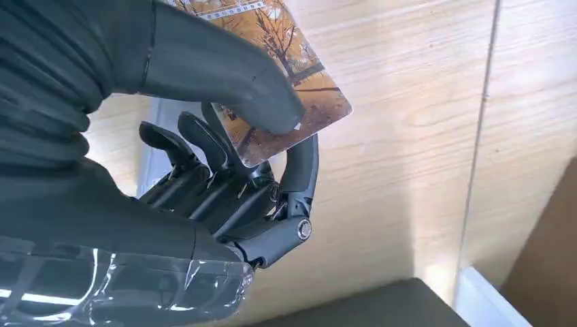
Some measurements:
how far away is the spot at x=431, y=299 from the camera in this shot 30.4 centimetres
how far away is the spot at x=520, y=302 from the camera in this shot 39.0 centimetres
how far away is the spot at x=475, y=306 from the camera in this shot 35.4 centimetres
